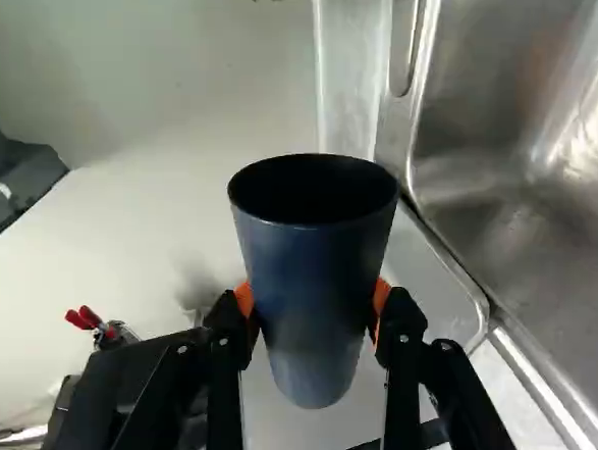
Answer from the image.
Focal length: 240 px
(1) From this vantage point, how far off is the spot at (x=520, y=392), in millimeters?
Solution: 216 mm.
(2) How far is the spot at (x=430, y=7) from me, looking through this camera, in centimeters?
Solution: It's 25 cm away.
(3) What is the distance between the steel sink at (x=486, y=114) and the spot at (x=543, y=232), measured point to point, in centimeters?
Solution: Approximately 16 cm.
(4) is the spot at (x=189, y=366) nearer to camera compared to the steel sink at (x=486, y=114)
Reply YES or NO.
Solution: YES
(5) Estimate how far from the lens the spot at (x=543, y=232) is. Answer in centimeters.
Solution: Approximately 26 cm.
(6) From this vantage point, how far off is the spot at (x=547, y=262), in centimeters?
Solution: Close to 24 cm.
